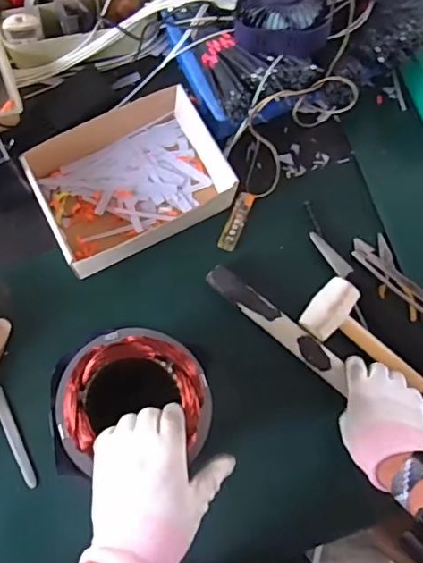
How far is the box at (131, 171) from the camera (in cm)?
71.9
